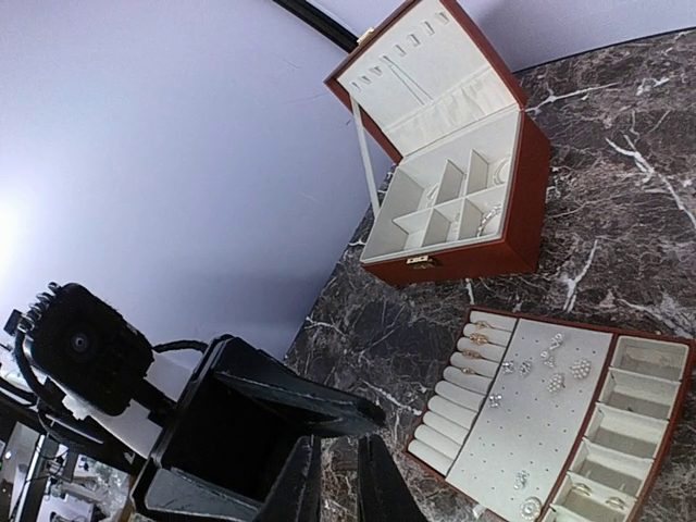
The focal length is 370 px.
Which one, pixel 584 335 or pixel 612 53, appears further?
pixel 612 53

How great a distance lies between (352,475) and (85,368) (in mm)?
108

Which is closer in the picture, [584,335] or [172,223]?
[584,335]

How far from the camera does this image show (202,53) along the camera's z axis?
0.61 meters

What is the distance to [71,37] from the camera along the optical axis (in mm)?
498

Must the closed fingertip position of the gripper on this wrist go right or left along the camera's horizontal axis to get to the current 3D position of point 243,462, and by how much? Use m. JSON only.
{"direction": "left", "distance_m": 0.045}

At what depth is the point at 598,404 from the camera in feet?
0.63

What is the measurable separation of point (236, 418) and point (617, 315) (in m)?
0.27

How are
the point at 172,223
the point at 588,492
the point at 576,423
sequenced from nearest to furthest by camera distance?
the point at 588,492
the point at 576,423
the point at 172,223

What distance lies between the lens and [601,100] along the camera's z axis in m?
0.32

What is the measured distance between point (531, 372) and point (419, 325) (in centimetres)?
18.3

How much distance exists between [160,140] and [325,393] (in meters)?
0.64

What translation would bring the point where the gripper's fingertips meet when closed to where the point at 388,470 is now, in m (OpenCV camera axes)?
(0.011, -0.007, -0.022)

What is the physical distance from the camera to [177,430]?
0.448ft

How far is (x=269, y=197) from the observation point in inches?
27.46

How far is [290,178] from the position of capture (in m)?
0.71

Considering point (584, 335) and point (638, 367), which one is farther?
point (584, 335)

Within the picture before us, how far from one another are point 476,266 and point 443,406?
144 mm

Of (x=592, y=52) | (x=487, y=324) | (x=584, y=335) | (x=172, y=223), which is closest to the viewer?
(x=584, y=335)

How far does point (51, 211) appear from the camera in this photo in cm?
54.2

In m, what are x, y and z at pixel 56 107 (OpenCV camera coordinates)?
(-0.525, -0.288, 0.515)

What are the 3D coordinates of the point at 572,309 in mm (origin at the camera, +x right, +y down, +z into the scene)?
(195, 39, 266)

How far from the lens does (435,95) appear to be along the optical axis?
431 millimetres

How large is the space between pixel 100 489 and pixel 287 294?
722mm

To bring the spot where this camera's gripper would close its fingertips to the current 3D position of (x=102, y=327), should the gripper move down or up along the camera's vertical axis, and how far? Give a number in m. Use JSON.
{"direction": "up", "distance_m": 0.026}

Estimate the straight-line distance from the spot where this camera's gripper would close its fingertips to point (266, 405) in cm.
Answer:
7.8

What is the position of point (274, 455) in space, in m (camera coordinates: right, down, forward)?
(-0.031, 0.094, 0.163)
